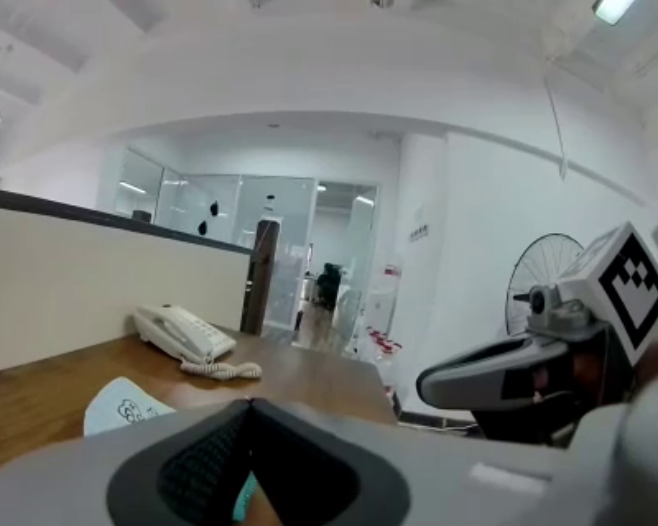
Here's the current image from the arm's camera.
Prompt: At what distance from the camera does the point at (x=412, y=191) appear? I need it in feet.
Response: Roughly 9.6 ft from the viewpoint.

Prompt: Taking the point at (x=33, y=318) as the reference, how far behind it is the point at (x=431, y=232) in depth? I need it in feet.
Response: Roughly 6.2 ft farther from the camera.

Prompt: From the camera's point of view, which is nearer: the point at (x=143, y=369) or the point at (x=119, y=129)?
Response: The point at (x=143, y=369) is closer to the camera.

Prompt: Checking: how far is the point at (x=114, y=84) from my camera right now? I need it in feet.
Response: About 6.5 ft.

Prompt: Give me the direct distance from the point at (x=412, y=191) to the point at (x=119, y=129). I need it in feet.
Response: Roughly 11.3 ft.

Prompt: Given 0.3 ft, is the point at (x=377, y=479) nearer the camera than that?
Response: yep

